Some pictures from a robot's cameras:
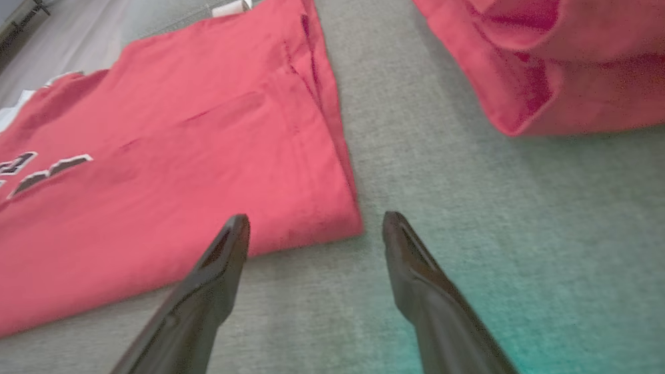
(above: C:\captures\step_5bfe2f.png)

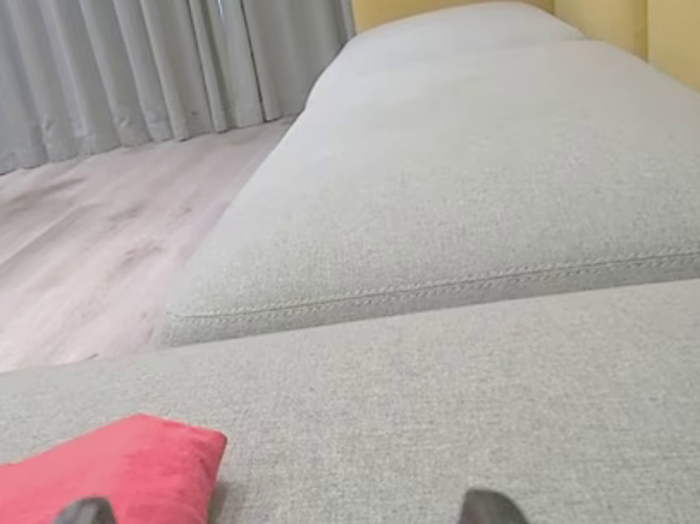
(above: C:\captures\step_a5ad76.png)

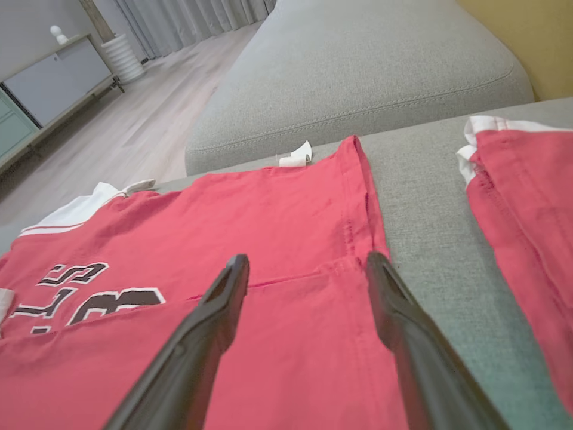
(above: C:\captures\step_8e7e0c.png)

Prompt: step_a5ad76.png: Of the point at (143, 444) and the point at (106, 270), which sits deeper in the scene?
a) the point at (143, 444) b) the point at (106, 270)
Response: b) the point at (106, 270)

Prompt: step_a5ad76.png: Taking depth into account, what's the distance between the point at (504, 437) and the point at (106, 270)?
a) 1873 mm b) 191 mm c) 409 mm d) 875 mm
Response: a) 1873 mm

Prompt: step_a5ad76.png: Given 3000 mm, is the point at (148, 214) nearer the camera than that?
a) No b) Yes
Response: b) Yes

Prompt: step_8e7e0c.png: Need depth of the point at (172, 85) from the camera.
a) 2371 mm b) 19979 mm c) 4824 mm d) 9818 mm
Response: a) 2371 mm

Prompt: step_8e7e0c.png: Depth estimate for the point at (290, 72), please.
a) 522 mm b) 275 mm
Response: a) 522 mm

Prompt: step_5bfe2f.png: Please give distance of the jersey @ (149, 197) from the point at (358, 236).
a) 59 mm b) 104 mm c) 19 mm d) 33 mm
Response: b) 104 mm

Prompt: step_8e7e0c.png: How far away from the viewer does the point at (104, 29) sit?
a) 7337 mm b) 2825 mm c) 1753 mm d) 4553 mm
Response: b) 2825 mm

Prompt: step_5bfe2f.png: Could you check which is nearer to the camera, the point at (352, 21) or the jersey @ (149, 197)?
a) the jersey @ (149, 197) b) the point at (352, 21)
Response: a) the jersey @ (149, 197)

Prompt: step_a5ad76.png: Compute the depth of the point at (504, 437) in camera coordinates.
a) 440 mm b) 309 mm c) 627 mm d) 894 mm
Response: b) 309 mm

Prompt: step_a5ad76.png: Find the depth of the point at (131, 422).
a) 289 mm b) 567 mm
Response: a) 289 mm

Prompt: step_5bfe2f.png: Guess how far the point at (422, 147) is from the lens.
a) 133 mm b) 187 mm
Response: a) 133 mm

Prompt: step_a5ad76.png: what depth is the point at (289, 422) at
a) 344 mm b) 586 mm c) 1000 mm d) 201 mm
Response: a) 344 mm

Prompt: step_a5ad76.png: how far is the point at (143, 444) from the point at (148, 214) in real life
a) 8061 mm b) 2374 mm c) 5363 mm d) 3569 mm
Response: b) 2374 mm

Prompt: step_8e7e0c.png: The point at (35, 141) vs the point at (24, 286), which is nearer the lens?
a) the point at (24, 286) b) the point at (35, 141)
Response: a) the point at (24, 286)

